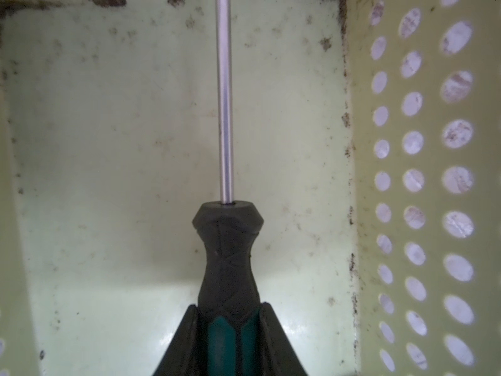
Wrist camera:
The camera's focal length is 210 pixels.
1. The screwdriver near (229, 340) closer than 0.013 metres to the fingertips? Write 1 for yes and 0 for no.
0
